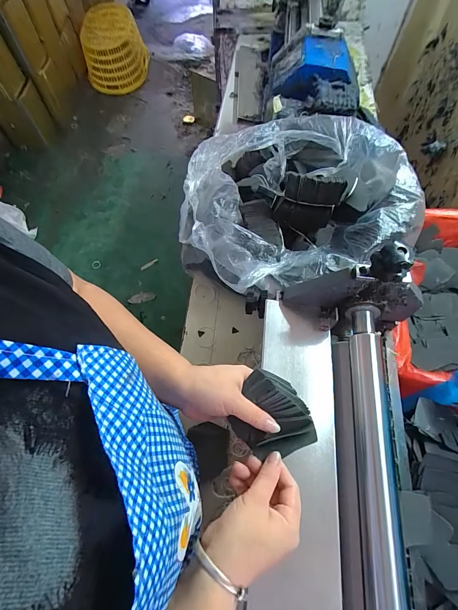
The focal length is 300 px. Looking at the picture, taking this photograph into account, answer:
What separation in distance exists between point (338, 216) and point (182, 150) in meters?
1.499

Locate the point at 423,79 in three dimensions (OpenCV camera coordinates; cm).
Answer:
(66.8, -77.7, 103.0)

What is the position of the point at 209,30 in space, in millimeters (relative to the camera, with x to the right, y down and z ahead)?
(-119, -1654, 1804)

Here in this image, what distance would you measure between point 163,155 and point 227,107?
2.882ft

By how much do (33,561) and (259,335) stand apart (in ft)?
1.734

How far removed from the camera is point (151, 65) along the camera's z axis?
1.937m

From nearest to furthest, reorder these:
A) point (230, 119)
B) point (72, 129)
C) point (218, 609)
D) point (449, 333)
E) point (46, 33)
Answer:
point (218, 609) → point (449, 333) → point (230, 119) → point (46, 33) → point (72, 129)

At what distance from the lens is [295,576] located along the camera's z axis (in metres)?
0.625

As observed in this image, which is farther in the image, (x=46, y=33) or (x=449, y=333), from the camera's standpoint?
(x=46, y=33)

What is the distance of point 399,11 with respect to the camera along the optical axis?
3.806ft

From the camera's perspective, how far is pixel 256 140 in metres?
0.585

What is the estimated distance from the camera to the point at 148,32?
80.21 inches

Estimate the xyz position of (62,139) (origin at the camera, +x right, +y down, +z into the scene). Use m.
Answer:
(-1.001, -0.992, 1.797)

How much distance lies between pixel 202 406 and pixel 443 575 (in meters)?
0.381

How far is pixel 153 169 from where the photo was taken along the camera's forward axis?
1.756 metres

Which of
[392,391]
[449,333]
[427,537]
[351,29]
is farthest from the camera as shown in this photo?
[351,29]

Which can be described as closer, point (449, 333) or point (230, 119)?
point (449, 333)

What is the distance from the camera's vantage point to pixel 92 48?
163.1 centimetres

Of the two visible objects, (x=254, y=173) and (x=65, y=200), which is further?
(x=65, y=200)

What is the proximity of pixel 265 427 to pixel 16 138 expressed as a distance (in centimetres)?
202.6

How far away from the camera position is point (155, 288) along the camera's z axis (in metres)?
1.491

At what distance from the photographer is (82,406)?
19.5cm

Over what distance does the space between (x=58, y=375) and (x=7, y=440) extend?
41mm
